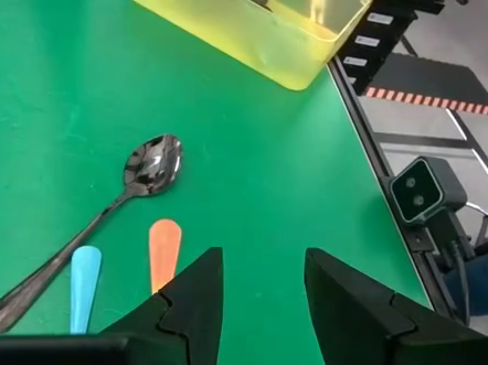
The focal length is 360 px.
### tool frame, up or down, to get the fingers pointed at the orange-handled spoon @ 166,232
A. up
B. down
B.

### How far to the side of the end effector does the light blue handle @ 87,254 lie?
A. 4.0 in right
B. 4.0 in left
B.

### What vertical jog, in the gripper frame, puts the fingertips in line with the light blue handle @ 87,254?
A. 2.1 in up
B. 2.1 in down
B.

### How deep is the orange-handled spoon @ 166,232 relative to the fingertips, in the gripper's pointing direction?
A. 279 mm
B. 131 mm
B.

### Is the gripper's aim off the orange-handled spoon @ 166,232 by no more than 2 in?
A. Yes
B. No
B.

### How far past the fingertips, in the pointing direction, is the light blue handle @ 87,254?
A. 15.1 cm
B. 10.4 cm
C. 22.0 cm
B.

